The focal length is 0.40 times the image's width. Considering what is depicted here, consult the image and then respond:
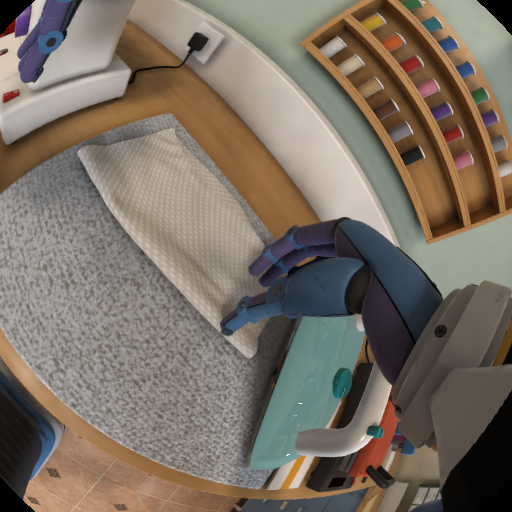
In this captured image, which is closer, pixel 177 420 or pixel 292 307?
pixel 292 307

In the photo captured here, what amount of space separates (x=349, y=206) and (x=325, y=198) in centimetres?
5.4

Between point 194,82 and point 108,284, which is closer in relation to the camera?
point 108,284

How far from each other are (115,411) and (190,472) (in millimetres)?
116

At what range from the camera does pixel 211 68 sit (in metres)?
0.31

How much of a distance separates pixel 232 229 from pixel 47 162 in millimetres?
253

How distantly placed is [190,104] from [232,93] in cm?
10.6

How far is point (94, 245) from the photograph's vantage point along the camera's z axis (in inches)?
5.95

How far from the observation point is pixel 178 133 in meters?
0.25

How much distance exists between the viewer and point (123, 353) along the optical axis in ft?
0.47

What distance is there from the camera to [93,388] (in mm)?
112

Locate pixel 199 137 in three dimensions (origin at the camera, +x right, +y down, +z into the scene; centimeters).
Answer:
(-9.3, -19.5, 28.7)

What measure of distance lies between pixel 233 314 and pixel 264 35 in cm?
53.7

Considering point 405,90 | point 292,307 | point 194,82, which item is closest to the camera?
point 292,307

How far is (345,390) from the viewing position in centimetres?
19.6

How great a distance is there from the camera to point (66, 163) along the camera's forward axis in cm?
13.8

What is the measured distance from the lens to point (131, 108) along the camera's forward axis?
216 mm

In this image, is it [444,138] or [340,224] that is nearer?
[340,224]

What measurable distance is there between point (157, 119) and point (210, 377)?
34.6 cm

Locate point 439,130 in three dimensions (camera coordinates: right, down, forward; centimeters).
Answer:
(31.5, -21.6, 19.9)

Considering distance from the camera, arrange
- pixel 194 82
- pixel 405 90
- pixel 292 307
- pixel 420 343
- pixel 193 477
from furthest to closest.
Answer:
1. pixel 194 82
2. pixel 405 90
3. pixel 193 477
4. pixel 292 307
5. pixel 420 343

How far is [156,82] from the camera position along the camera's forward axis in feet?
0.84

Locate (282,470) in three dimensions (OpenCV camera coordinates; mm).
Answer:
(43, 346, 195)
